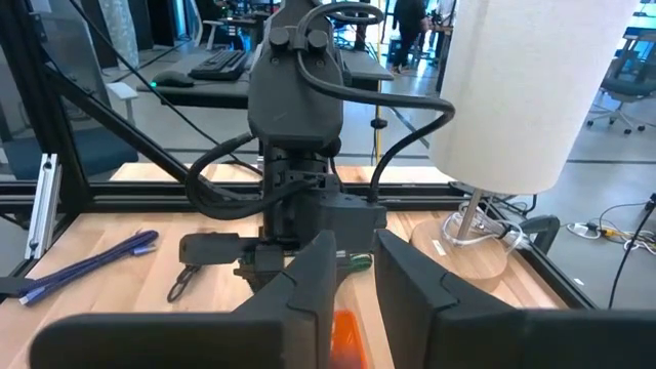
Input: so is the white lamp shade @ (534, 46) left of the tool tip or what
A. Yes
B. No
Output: B
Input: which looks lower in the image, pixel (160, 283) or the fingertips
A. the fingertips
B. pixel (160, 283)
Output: B
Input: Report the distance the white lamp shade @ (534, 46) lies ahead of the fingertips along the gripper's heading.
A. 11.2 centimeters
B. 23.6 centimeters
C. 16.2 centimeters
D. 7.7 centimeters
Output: B
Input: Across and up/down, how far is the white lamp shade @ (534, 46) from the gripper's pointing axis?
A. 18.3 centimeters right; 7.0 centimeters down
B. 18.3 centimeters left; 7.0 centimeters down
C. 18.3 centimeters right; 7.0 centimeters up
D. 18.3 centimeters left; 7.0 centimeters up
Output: C
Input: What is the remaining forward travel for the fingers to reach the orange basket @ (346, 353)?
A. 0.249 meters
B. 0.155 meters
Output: B
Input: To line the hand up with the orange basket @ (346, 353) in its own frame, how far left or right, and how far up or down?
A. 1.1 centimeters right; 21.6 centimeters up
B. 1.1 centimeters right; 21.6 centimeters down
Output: B
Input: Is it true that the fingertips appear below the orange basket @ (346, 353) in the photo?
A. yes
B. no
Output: B
